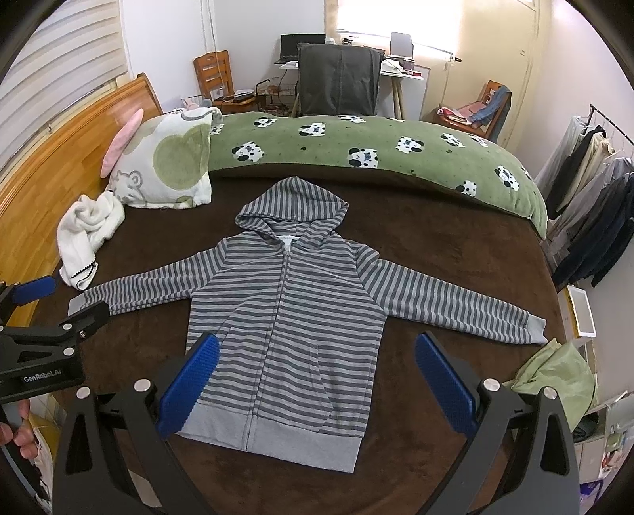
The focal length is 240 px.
* **the grey striped zip hoodie at (x=293, y=317) depth (cm):** 51.8
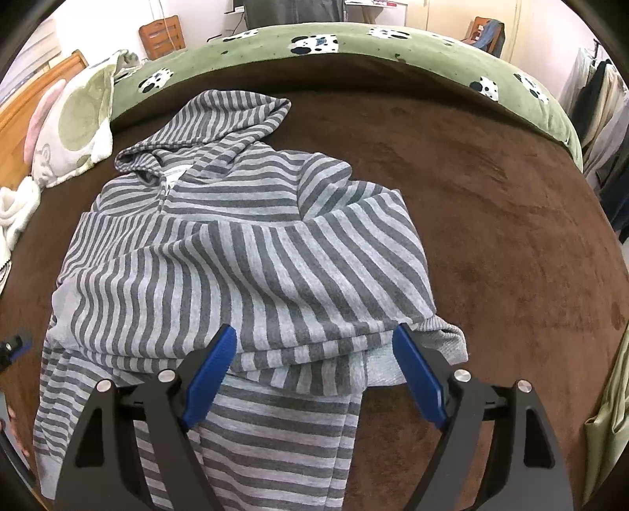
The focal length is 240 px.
* **the spot at pixel (x=438, y=216) depth (cm):** 24.3
